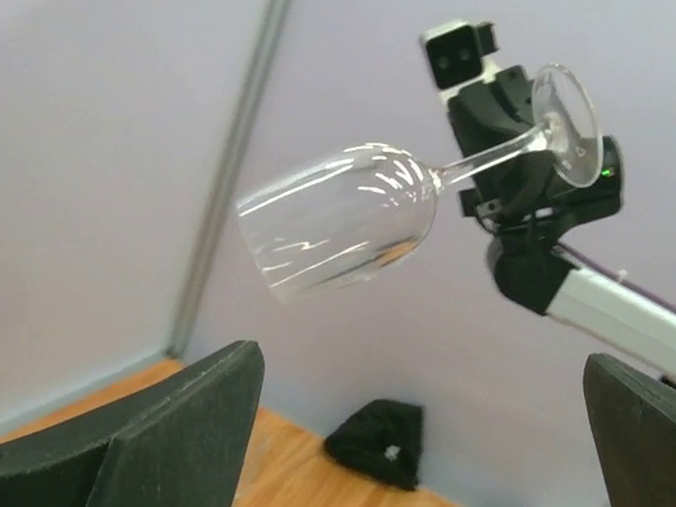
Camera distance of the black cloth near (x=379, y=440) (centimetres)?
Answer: 91.9 centimetres
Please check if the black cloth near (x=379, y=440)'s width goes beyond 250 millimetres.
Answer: No
